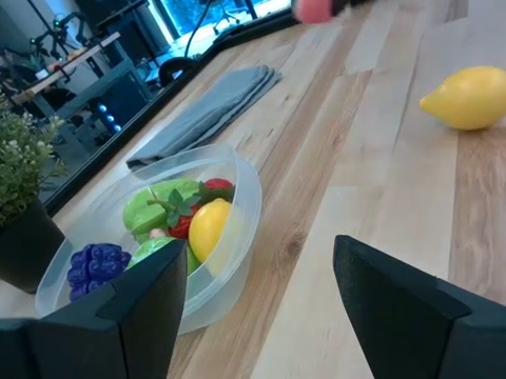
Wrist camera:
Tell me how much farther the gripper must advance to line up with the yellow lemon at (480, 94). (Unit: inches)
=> Around 5.8 in forward.
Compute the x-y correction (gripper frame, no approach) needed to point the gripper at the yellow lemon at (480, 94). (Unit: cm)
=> The gripper should go 16.4 cm to the right and 4.0 cm up.
